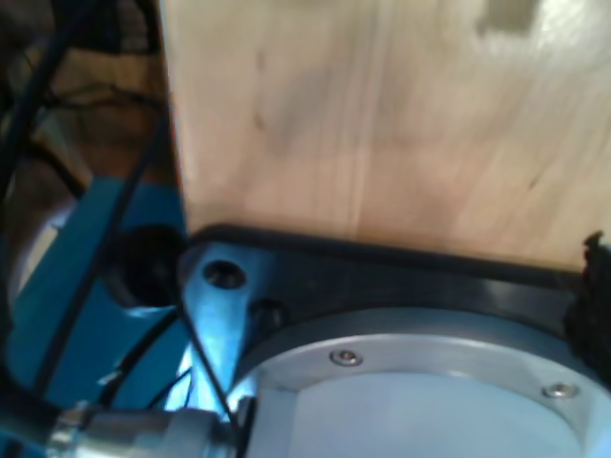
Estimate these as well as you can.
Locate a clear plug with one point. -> Can't see any clear plug
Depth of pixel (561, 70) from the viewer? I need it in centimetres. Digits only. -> 11
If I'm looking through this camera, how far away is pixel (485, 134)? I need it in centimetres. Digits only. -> 12
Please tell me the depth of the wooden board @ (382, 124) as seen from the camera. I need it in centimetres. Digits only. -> 12
